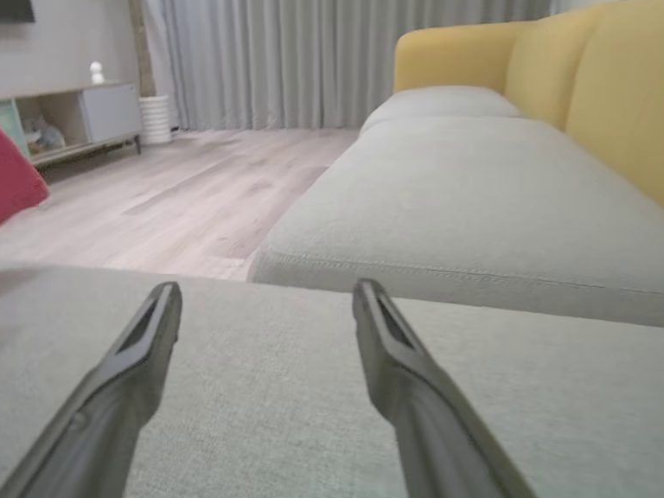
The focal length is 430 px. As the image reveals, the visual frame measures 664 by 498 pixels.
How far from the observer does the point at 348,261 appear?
0.53 meters

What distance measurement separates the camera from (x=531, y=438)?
0.730ft

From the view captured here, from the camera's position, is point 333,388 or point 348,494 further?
point 333,388

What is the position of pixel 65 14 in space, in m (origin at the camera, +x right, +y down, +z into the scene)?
(-1.693, -1.514, 2.499)

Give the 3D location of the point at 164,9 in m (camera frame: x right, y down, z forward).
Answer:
(-1.408, -2.035, 3.464)

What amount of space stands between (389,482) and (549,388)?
121mm

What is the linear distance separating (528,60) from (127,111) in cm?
227.3

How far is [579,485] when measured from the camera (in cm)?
19.9

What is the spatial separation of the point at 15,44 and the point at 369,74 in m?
2.41

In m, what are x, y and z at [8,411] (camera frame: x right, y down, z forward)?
(-0.188, 0.096, 0.218)

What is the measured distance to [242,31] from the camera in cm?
343.1

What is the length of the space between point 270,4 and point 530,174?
3.22 m

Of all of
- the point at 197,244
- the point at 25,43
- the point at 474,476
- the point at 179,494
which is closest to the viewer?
the point at 474,476

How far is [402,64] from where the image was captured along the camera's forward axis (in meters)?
2.61

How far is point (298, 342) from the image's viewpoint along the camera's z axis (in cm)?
29.1

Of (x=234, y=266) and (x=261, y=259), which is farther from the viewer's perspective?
(x=234, y=266)

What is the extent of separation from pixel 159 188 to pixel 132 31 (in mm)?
1876

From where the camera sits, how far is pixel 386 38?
3.28 meters

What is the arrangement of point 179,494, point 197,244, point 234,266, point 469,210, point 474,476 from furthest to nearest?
point 197,244
point 234,266
point 469,210
point 179,494
point 474,476

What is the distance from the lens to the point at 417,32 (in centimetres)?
260.3

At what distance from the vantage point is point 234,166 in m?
2.41

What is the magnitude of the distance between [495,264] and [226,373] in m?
0.35

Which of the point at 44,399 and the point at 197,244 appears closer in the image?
the point at 44,399
